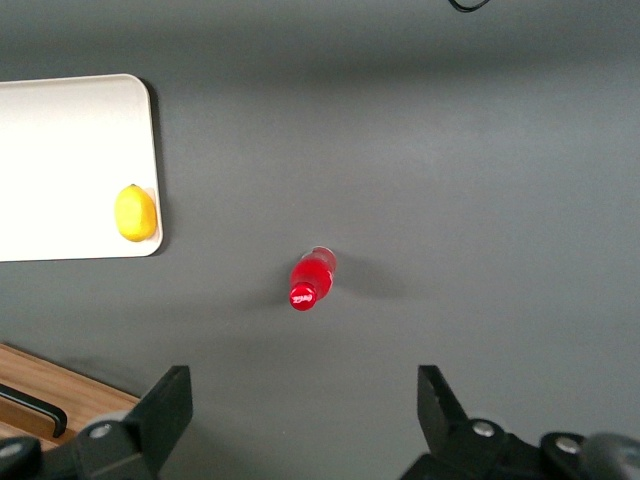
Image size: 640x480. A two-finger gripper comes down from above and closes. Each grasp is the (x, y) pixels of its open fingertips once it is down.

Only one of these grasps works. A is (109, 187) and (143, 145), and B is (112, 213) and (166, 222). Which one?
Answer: B

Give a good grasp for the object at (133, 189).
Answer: [[113, 223], [168, 220]]

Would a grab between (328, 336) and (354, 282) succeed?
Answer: No

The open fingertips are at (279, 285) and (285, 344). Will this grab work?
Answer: No

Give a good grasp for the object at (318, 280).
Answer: [[304, 257], [306, 321]]

